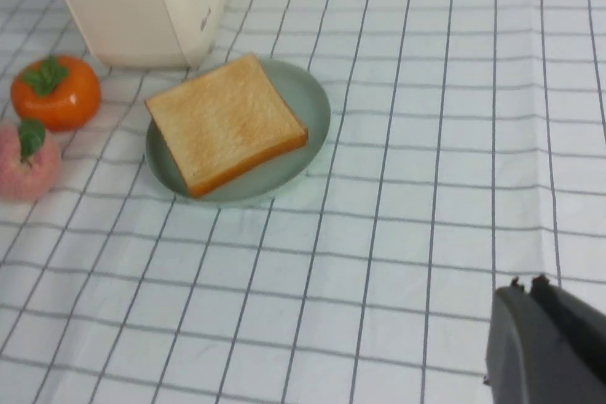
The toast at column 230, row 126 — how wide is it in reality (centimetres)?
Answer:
Approximately 11.4 cm.
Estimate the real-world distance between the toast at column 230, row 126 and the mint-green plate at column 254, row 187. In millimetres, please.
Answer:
Best guess: 62 mm.
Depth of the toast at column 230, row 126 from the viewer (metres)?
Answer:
Maybe 0.515 m.
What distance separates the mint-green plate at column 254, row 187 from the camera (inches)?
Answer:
About 20.1 in from the camera.
